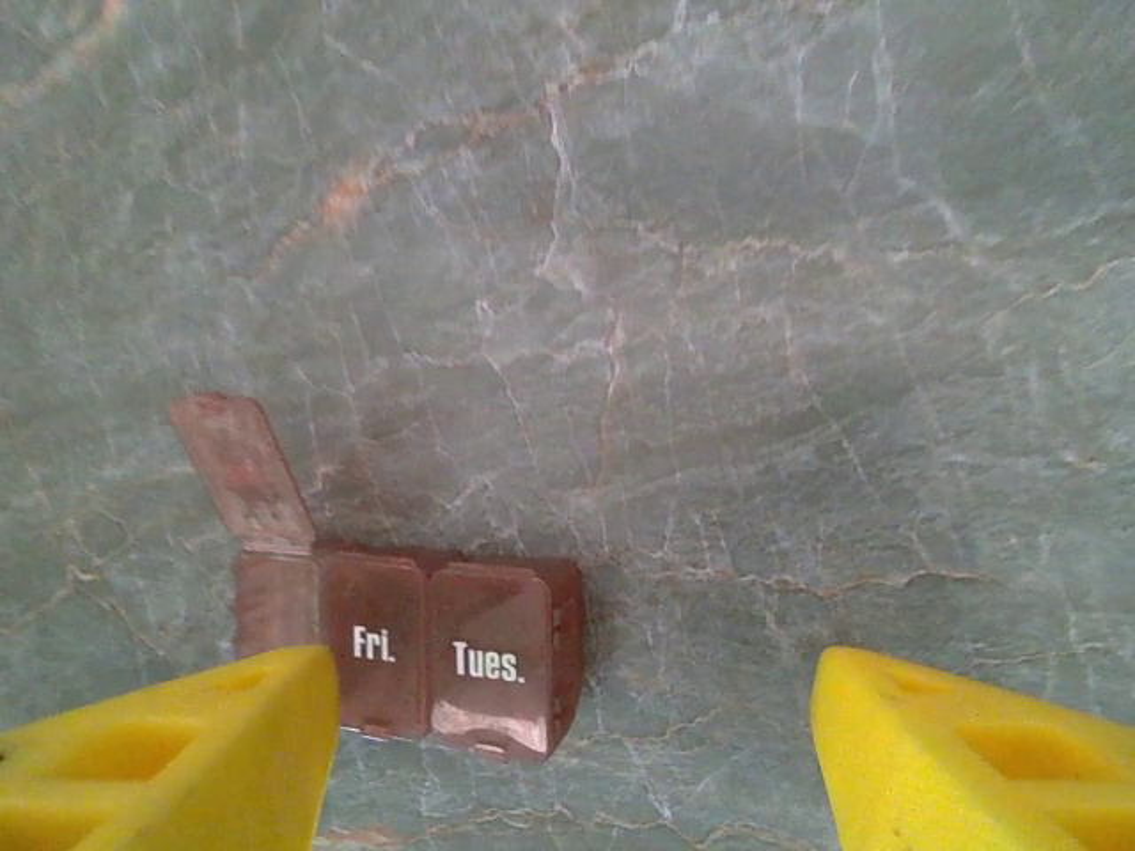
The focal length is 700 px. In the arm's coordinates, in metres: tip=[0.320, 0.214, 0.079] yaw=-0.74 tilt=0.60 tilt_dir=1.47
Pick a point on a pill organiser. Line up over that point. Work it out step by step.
Pill organiser: pixel (426, 658)
Going straight down, the gripper lands at: (685, 586)
Gap right in the image ≈ -0.050 m
Gap up in the image ≈ -0.015 m
Image right, in the arm's axes = (cos(yaw), sin(yaw)) = (cos(-0.74), sin(-0.74)) = (0.738, -0.674)
Image up, in the arm's axes = (-sin(yaw), cos(yaw)) = (0.674, 0.738)
Move = gap right × image right + gap up × image up = -0.050 × (0.738, -0.674) + (-0.015) × (0.674, 0.738) = (-0.047, 0.023) m
Goal = tip + move = (0.320, 0.214) + (-0.047, 0.023) = (0.273, 0.237) m
Length of the move = √((-0.047)² + 0.023²) = 0.052 m
Lined up before moving (within 0.02 m)? 0.052 ≥ 0.02, so no
